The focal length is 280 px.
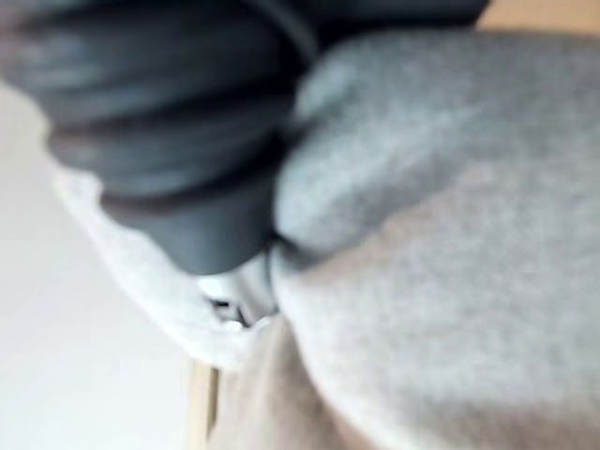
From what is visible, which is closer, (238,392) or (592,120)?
(592,120)

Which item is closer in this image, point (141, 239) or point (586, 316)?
point (586, 316)

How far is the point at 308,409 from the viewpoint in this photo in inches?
2.69

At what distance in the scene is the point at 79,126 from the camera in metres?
0.052

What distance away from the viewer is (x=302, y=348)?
72 millimetres

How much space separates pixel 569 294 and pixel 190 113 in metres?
0.078

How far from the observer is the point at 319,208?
0.220 feet

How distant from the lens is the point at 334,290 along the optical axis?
0.065 m

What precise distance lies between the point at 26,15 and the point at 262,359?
0.085m

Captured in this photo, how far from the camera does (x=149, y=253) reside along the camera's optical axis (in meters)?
0.093

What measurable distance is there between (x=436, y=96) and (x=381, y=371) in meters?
0.058

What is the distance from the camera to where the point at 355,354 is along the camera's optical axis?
0.063 m

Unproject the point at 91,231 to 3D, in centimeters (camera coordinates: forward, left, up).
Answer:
(8.8, 6.3, 0.2)

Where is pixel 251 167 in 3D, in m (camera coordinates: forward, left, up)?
(0.062, 0.009, 0.015)

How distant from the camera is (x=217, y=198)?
6.0 centimetres

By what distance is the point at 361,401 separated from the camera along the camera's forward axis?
62 mm

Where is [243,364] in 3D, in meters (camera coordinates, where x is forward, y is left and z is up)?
(0.091, 0.016, -0.041)

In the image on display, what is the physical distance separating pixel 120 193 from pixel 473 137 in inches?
2.97

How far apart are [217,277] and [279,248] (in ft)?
0.066

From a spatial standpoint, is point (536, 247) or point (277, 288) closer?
point (536, 247)

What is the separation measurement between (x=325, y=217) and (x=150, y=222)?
39 millimetres
